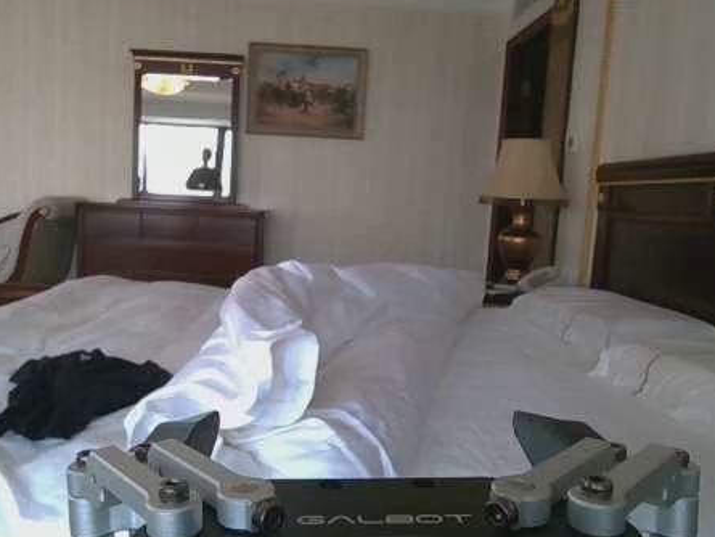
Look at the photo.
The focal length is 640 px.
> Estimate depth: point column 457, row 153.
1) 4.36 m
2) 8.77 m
1)
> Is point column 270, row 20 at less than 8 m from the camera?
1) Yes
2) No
1)
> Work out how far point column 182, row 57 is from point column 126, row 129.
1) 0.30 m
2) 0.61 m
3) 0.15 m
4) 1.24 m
2)
